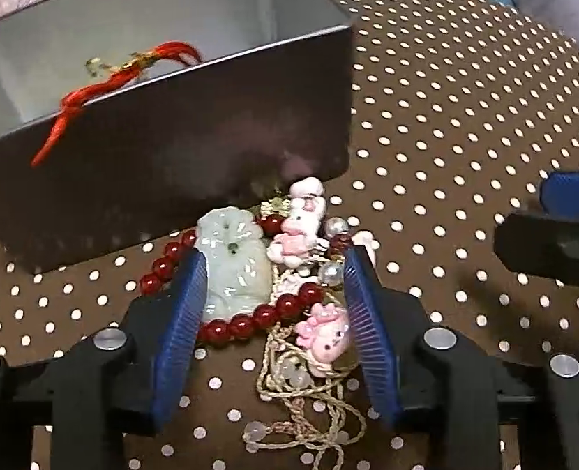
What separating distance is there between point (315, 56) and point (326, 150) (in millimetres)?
43

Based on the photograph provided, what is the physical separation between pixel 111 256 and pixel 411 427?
12.5cm

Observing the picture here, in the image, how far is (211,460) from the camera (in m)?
0.116

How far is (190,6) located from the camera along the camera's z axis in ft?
0.583

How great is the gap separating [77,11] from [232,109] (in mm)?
103

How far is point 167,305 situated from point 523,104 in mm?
193

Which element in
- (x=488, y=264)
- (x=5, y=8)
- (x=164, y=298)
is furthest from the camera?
(x=5, y=8)

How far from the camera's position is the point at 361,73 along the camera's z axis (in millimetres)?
207

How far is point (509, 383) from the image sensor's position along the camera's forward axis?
0.072m

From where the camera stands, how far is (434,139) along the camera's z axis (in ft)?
0.595

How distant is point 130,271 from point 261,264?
5.0cm

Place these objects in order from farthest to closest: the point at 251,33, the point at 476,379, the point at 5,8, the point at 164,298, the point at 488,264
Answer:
the point at 5,8
the point at 251,33
the point at 488,264
the point at 164,298
the point at 476,379

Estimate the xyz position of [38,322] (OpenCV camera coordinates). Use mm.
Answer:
(-91, 37, 140)

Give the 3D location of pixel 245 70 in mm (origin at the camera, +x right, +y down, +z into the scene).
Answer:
(-12, -46, 116)

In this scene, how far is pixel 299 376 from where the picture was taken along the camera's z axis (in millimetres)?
124

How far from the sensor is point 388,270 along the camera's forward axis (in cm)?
14.8

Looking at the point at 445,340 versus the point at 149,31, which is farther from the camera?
the point at 149,31

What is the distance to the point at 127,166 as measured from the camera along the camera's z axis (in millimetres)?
128

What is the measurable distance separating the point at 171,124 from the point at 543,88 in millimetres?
196

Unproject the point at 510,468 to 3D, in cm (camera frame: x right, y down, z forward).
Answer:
(6.7, 7.6, 10.7)

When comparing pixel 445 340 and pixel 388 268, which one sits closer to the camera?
pixel 445 340

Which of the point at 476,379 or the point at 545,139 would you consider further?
the point at 545,139

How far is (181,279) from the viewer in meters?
0.106
